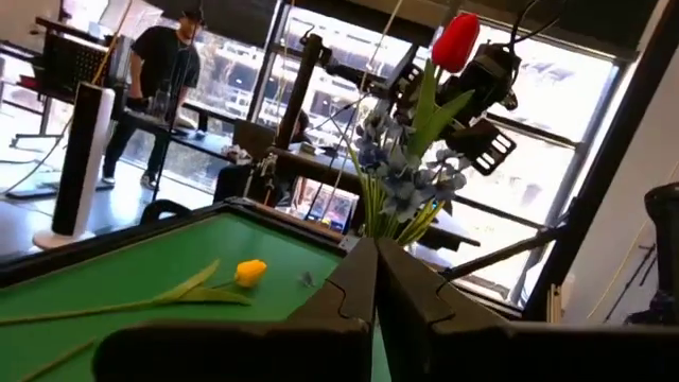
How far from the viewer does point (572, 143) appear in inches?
104.06

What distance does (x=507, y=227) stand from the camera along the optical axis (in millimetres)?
2844

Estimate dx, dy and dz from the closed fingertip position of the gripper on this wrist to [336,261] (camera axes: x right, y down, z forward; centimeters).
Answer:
(-2.2, 12.0, 61.8)

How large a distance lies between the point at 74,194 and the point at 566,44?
330.7 centimetres

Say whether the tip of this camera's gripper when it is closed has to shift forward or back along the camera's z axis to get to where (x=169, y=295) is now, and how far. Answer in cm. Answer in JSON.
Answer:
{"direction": "forward", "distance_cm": 30.3}

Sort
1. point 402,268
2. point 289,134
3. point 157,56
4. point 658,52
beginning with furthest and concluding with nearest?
point 157,56, point 289,134, point 658,52, point 402,268

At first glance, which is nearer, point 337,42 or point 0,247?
point 0,247

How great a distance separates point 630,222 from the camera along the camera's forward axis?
2243 millimetres

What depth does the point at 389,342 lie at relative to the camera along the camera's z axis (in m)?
0.08

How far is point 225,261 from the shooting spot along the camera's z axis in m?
0.56

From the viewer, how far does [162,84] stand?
2489 mm

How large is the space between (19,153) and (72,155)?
172.2 cm

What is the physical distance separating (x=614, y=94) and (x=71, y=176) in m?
3.60

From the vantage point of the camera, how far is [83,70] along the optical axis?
85.33 inches

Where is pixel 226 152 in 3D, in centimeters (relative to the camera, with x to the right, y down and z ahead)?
(-77.5, -29.1, 229.7)

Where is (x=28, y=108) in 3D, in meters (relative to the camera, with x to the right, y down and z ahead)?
(-2.776, -0.768, 3.005)

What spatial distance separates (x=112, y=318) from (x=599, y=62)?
3236 millimetres

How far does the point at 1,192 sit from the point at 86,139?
39.70 inches

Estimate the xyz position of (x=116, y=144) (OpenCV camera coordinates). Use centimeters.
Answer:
(-171.7, -38.6, 258.7)

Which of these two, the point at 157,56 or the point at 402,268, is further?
the point at 157,56

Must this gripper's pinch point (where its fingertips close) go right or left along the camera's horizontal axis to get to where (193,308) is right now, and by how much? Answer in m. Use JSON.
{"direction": "left", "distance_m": 0.193}

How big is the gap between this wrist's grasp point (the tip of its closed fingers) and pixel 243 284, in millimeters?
428

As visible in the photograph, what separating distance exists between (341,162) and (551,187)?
2289 millimetres

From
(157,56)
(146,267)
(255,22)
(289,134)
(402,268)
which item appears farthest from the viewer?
(255,22)

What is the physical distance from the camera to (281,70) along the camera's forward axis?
3.14 metres

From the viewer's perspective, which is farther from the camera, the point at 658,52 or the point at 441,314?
the point at 658,52

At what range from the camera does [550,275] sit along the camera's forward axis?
717 mm
